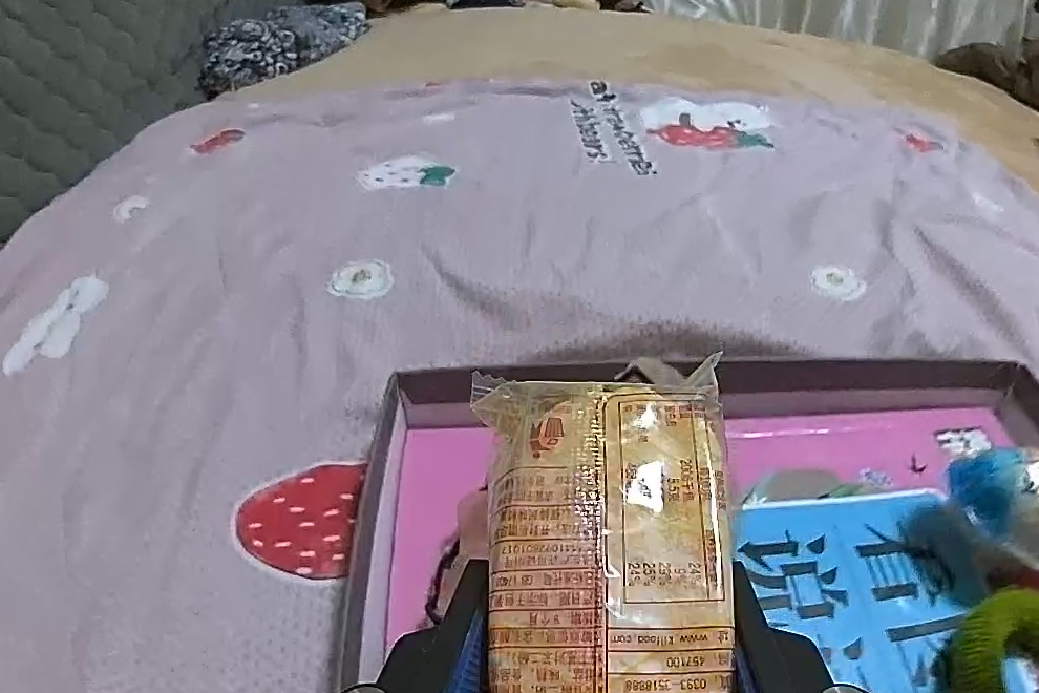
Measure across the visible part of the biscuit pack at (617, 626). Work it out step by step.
True size ≈ 3.8 cm
Edge pixels: (487, 636), (733, 619)
Size in the image = √((733 - 487)² + (636 - 619)²) = 247 px
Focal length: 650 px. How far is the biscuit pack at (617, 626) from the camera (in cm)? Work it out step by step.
Distance from the camera = focal length · true size / size in the image = 650 · 3.8 / 247 = 10.0 cm
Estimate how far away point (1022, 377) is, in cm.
28.2
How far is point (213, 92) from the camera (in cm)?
77.4
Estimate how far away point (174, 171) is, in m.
0.440
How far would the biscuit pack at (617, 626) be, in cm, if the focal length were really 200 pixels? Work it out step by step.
Distance from the camera = focal length · true size / size in the image = 200 · 3.8 / 247 = 3.1 cm
